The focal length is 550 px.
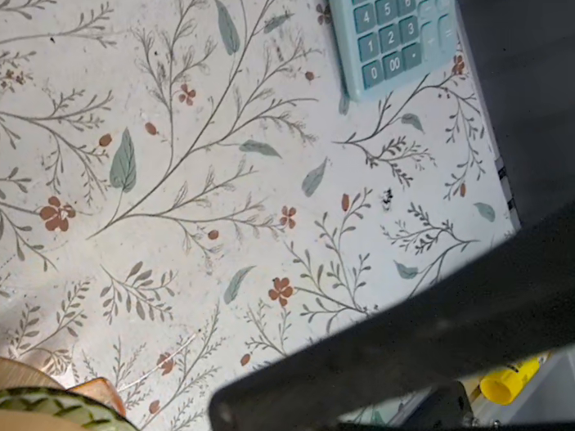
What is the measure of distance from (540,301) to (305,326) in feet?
1.087

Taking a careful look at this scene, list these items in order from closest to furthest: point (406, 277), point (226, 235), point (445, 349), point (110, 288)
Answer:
1. point (445, 349)
2. point (110, 288)
3. point (226, 235)
4. point (406, 277)

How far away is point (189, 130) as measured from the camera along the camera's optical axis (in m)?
0.343

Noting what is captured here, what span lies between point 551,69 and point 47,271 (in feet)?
1.578

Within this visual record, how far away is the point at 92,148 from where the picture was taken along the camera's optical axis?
0.296 m

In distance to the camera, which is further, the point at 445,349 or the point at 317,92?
the point at 317,92

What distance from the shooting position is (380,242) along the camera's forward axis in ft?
1.492

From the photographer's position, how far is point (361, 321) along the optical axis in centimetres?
8.2

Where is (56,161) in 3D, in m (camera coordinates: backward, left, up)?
(-0.281, 0.121, 0.029)

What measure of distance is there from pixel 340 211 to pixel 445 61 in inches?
5.65

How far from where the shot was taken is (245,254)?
1.198 ft

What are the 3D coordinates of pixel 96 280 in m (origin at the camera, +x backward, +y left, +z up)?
(-0.291, 0.102, -0.032)

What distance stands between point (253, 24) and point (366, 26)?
0.266 ft

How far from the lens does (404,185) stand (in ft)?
1.564

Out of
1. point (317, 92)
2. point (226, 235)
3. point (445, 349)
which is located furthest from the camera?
point (317, 92)

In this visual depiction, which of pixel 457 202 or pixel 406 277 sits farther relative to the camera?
pixel 457 202

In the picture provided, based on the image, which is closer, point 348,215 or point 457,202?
point 348,215

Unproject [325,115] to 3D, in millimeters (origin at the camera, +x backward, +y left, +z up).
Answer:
(-425, -20, 62)

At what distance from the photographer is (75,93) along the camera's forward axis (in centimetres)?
29.3

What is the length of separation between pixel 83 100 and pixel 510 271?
266mm

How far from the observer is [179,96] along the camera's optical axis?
34.0 cm

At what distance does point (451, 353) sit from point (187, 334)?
0.886 ft

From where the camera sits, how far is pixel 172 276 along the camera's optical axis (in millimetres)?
325
